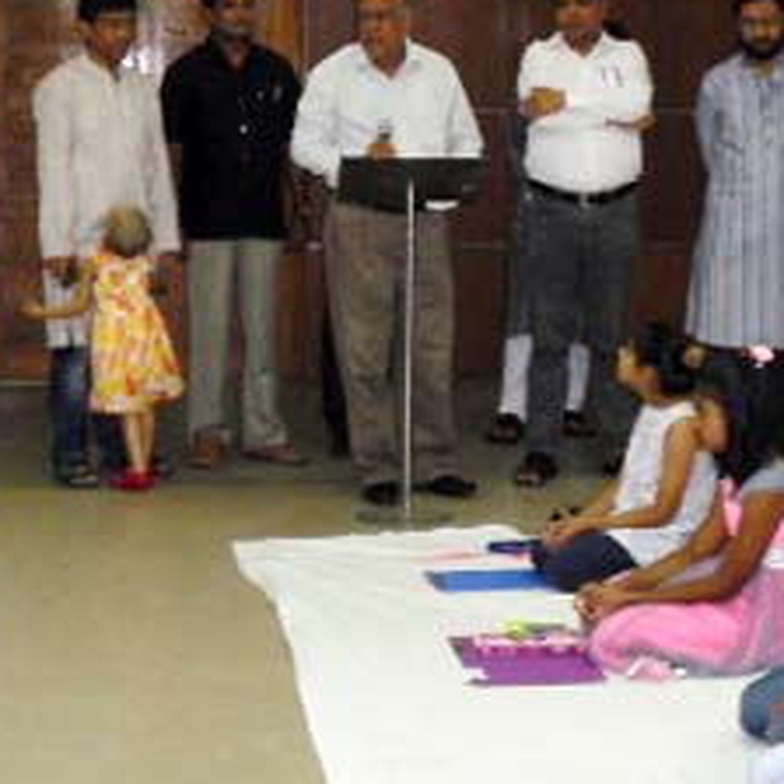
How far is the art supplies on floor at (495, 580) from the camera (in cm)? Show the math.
Endpoints: (428, 582), (543, 578)
Real size ≈ 31.4 cm
Apparent size = √((543 − 428)² + (582 − 578)²) = 115 px
Focal length ≈ 2420 px
Distance from the camera = focal length × real size / apparent size = 2420 × 31.4 / 115 = 660.8 cm
